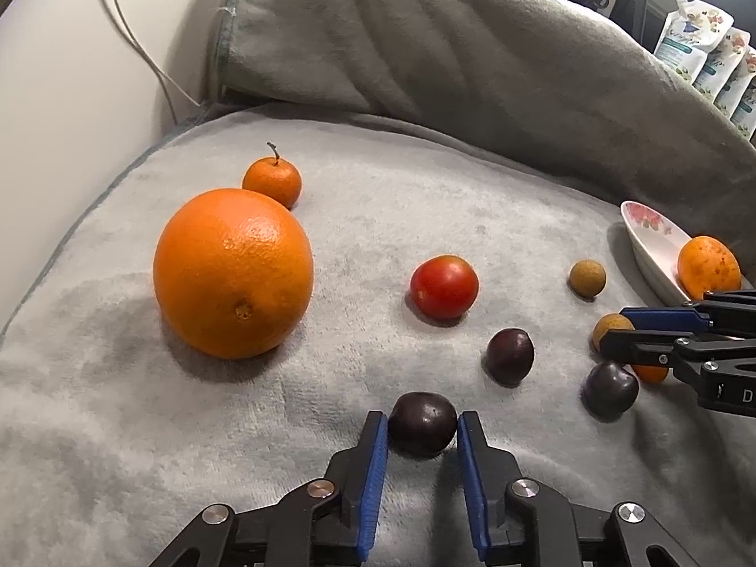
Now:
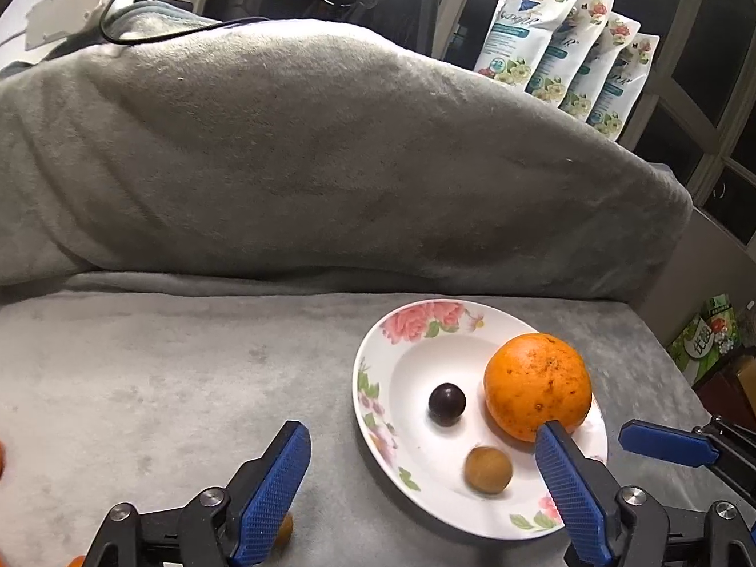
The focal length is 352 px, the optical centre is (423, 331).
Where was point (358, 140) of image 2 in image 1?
[621, 92]
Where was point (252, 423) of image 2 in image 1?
[556, 232]
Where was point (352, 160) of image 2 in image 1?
[615, 102]
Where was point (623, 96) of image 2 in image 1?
[752, 113]
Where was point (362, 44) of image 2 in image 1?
[624, 36]
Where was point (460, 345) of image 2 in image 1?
[659, 240]
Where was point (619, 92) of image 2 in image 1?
[749, 110]
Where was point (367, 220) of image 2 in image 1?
[613, 144]
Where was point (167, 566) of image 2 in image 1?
[514, 292]
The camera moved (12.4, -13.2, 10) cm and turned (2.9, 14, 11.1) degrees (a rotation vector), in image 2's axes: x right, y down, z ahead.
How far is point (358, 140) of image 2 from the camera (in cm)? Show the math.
In image 1: (621, 92)
Lens distortion: too large to triangulate
Depth ≈ 19.5 cm
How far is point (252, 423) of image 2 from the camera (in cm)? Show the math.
In image 1: (556, 232)
Lens distortion: too large to triangulate
Depth ≈ 18.1 cm
